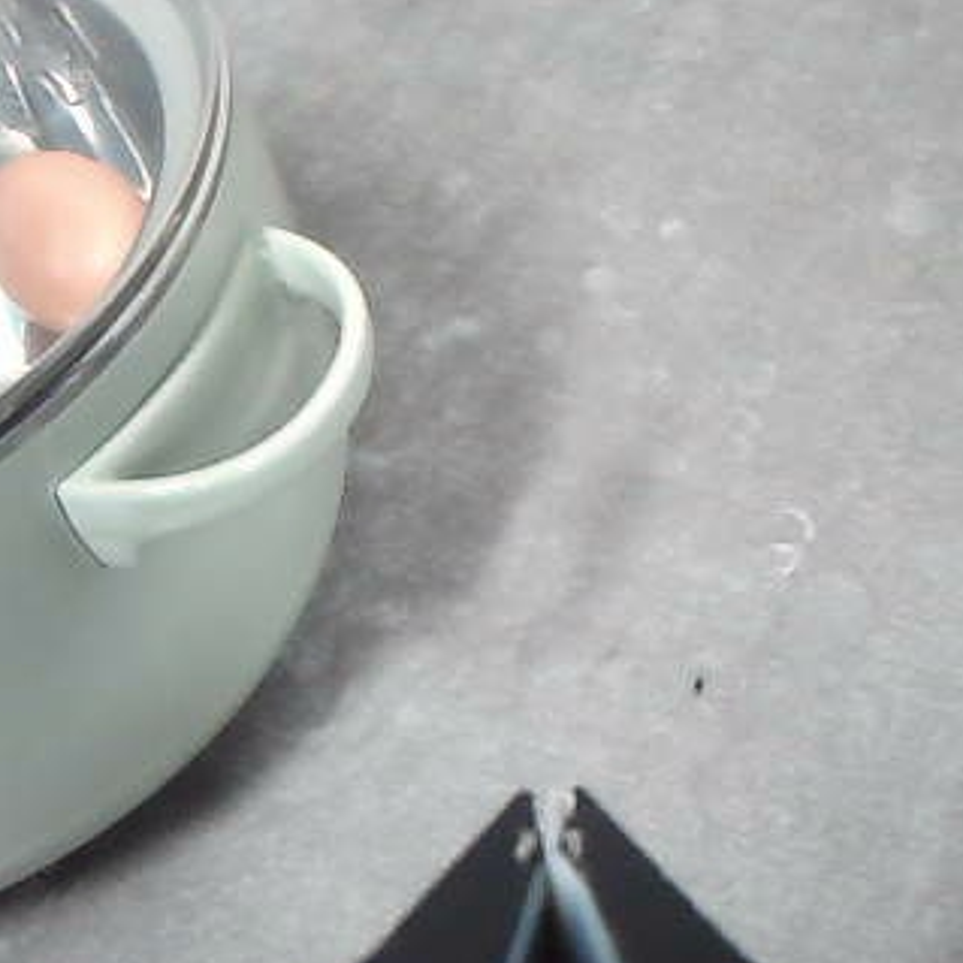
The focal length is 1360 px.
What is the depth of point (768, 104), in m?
0.47
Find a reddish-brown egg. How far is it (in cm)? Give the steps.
Position in the image: (58, 230)
Edges: (1, 285), (116, 170)
Size in the image = sqrt((116 - 1)^2 + (285 - 170)^2) = 163 px
Real size: about 4.2 cm
Distance = focal length * real size / size in the image = 1360 * 4.2 / 163 = 35.0 cm
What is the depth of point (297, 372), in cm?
27.9
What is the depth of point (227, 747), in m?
0.34
